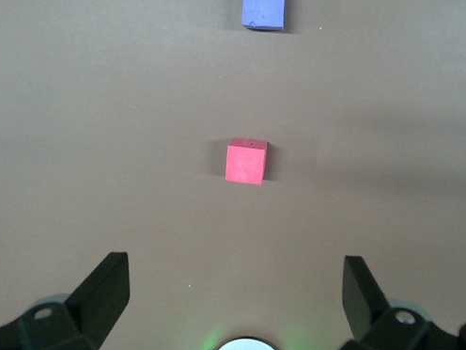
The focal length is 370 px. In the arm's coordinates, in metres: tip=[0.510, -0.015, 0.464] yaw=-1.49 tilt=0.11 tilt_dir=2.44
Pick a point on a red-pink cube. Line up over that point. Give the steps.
Red-pink cube: at (247, 161)
Spot straight below the gripper: (275, 129)
Gap right in the image: about -0.042 m
Gap up in the image: about -0.043 m
Image right, in the arm's axes = (cos(yaw), sin(yaw)) = (cos(-1.49), sin(-1.49)) = (0.081, -0.997)
Image up, in the arm's axes = (-sin(yaw), cos(yaw)) = (0.997, 0.081)
Move = gap right * image right + gap up * image up = -0.042 * (0.081, -0.997) + (-0.043) * (0.997, 0.081) = (-0.046, 0.038) m
Goal = tip + move = (0.510, -0.015) + (-0.046, 0.038) = (0.464, 0.023) m
Distance to move = sqrt((-0.046)^2 + 0.038^2) = 0.060 m
Lined up before moving (within 0.02 m)? 0.060 >= 0.02, so no
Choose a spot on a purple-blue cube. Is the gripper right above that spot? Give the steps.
Purple-blue cube: at (264, 7)
Spot straight below the gripper: (275, 129)
Gap right in the image: about -0.011 m
Gap up in the image: about 0.189 m
Image right, in the arm's axes = (cos(yaw), sin(yaw)) = (cos(-1.49), sin(-1.49)) = (0.081, -0.997)
Image up, in the arm's axes = (-sin(yaw), cos(yaw)) = (0.997, 0.081)
Move = gap right * image right + gap up * image up = -0.011 * (0.081, -0.997) + 0.189 * (0.997, 0.081) = (0.188, 0.026) m
Goal = tip + move = (0.510, -0.015) + (0.188, 0.026) = (0.698, 0.011) m
Distance to move = sqrt(0.188^2 + 0.026^2) = 0.190 m
Lined up (within 0.02 m)? 0.190 >= 0.02, so no
